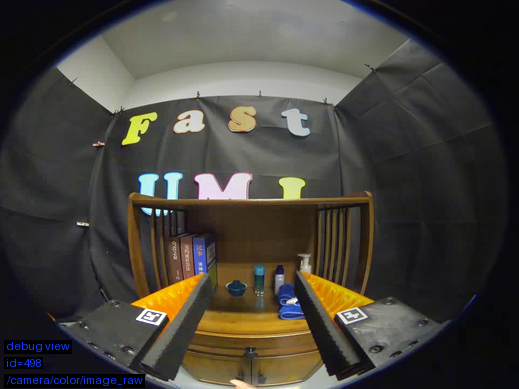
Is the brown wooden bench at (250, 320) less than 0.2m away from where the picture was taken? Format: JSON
{"answer": false}

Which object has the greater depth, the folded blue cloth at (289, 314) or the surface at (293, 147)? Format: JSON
{"answer": "surface at (293, 147)"}

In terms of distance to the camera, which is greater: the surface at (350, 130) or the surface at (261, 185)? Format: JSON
{"answer": "surface at (350, 130)"}

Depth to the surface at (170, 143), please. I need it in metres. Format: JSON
{"answer_m": 1.11}

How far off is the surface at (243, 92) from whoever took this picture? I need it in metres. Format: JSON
{"answer_m": 1.41}

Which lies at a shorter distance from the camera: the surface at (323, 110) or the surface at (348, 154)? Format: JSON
{"answer": "surface at (348, 154)"}

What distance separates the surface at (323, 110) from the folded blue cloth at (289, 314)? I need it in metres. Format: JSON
{"answer_m": 1.77}

